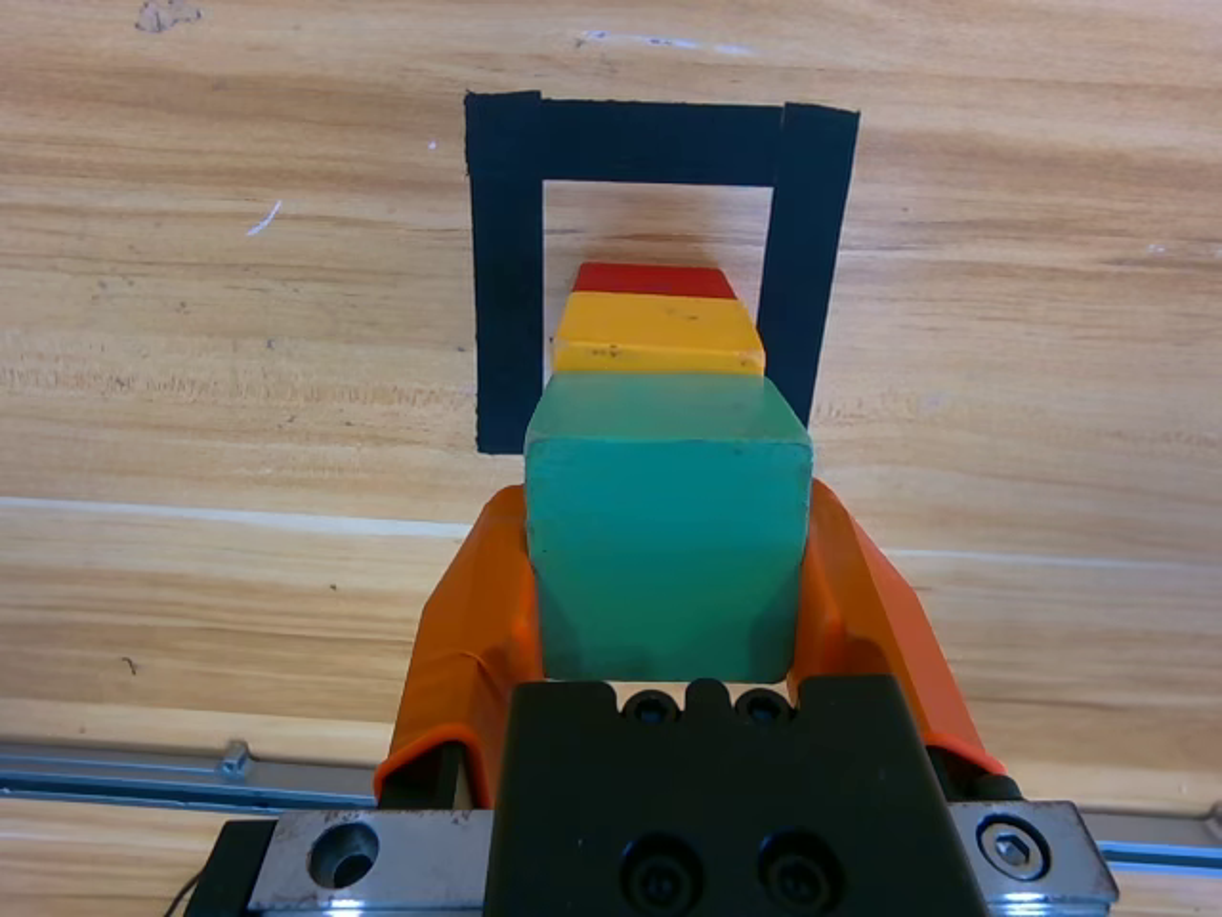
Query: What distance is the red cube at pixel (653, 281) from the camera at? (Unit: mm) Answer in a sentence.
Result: Looking through the camera, the red cube at pixel (653, 281) is about 189 mm away.
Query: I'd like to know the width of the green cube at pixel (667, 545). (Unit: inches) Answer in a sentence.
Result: The green cube at pixel (667, 545) measures 1.7 in across.
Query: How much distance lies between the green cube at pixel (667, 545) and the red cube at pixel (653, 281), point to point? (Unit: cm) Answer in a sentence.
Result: Taking depth into account, the green cube at pixel (667, 545) and the red cube at pixel (653, 281) are 9.6 cm apart.
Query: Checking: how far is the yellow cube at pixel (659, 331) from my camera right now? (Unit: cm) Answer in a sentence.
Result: Along the camera's viewing axis, the yellow cube at pixel (659, 331) is 14.9 cm out.
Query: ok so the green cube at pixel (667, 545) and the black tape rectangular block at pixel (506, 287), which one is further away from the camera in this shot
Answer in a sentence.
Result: Out of the green cube at pixel (667, 545) and the black tape rectangular block at pixel (506, 287), the one further from the camera is the black tape rectangular block.
